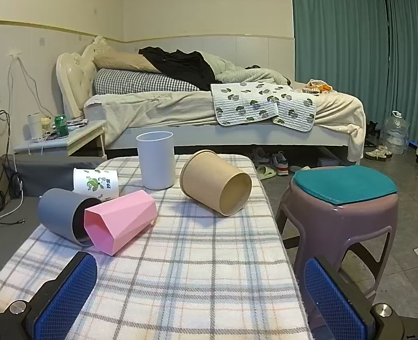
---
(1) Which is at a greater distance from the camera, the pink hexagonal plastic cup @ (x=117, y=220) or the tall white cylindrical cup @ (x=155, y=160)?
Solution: The tall white cylindrical cup is deeper.
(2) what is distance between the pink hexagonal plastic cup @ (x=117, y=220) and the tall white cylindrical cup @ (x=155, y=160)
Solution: Roughly 0.178 metres in a straight line.
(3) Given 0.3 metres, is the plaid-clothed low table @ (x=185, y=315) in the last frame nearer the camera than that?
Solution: Yep.
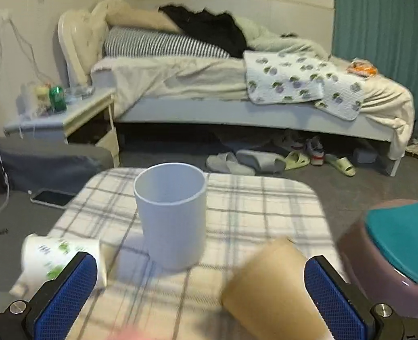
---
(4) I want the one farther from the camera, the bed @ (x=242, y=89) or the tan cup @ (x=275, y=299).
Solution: The bed is further.
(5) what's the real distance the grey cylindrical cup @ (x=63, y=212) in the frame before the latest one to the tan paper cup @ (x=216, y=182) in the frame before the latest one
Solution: 0.222 metres
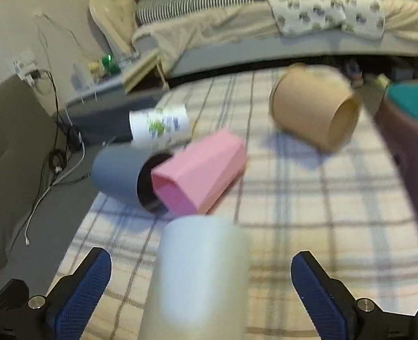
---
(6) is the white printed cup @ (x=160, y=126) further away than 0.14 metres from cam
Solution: Yep.
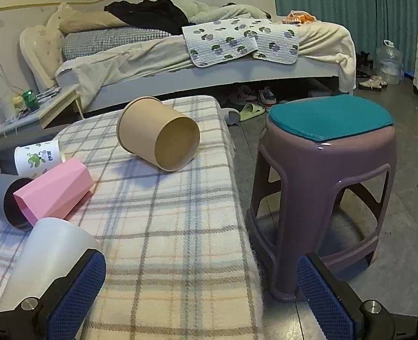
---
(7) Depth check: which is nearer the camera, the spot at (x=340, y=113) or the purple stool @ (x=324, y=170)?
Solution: The purple stool @ (x=324, y=170) is closer to the camera.
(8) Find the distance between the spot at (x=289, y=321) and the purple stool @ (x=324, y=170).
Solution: Roughly 0.433 metres in a straight line.
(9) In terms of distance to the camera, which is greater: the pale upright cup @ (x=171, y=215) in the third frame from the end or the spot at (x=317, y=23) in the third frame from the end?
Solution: Looks like the spot at (x=317, y=23) in the third frame from the end.
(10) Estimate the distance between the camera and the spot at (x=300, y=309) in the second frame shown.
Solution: I'd say 0.149 metres.
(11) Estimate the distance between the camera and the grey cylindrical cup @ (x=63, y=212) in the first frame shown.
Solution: I'd say 0.291 metres.
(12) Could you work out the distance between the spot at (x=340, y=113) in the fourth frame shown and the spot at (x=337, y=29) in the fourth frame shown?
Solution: They're about 1.205 metres apart.
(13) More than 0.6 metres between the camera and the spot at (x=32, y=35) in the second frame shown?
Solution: Yep.
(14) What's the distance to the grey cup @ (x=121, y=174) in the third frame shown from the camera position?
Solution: About 0.252 metres.
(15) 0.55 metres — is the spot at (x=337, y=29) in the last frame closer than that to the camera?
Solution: Nope.
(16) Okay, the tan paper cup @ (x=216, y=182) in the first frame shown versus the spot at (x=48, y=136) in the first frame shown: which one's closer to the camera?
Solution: Looks like the tan paper cup @ (x=216, y=182) in the first frame shown.
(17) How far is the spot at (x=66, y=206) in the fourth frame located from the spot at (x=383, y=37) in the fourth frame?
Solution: Somewhere around 3.875 metres.
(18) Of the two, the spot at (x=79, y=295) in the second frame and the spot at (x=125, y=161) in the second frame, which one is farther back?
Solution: The more distant is the spot at (x=125, y=161) in the second frame.
